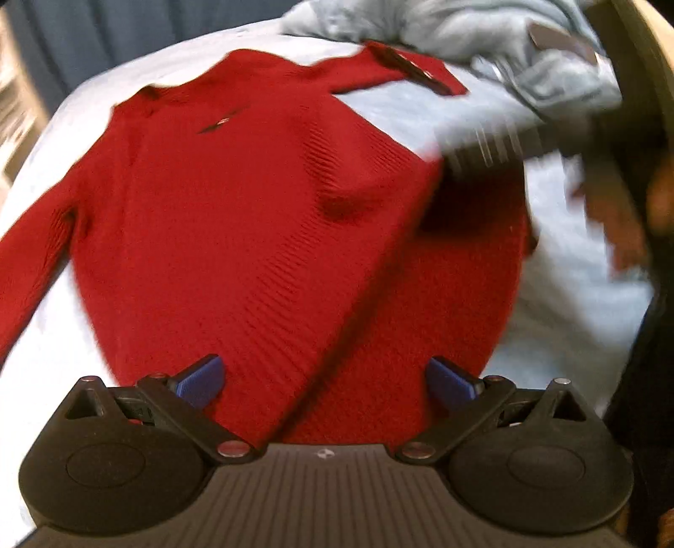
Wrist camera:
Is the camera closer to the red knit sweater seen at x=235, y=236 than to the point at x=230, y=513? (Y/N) N.
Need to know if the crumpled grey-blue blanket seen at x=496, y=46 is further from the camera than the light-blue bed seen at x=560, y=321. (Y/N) Y.
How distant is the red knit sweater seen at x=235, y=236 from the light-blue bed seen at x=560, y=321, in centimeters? 25.3 cm.
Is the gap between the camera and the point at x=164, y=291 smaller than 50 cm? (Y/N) Y.
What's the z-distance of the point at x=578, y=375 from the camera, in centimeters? 16.5 cm.
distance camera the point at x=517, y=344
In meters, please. 0.183 m.
